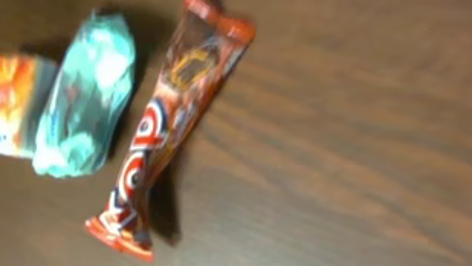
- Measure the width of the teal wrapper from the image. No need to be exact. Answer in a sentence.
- Side to side, the width of the teal wrapper is about 5 cm.
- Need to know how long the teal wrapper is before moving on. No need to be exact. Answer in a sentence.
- Tip to tip, the teal wrapper measures about 11 cm.
